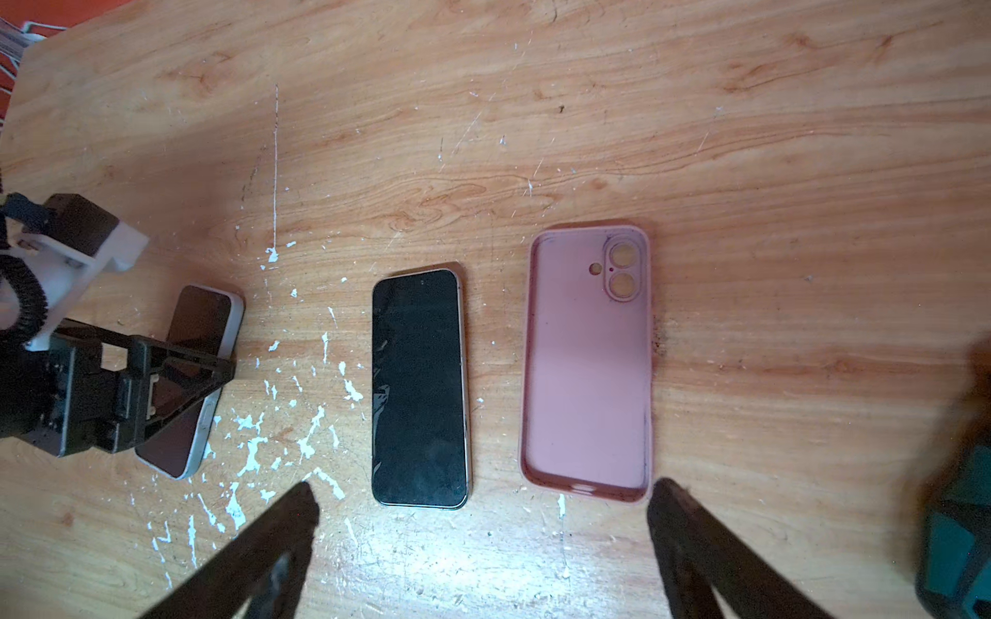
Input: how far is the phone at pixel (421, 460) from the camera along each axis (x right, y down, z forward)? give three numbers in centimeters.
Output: (-4.1, 9.9, 22.8)
